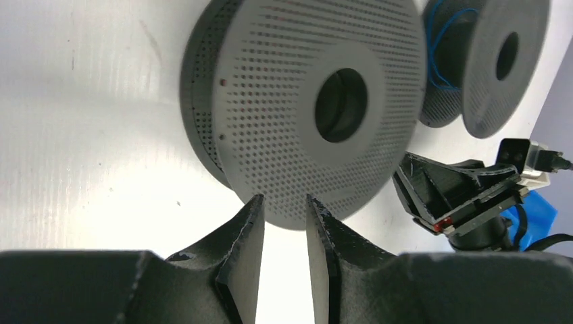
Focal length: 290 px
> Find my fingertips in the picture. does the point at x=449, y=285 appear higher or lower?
lower
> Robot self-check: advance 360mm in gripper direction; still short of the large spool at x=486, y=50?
no
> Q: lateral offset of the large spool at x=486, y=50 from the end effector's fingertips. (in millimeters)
right: 220mm
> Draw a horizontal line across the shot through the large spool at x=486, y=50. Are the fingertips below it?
yes
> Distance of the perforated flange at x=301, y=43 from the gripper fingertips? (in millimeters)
105mm
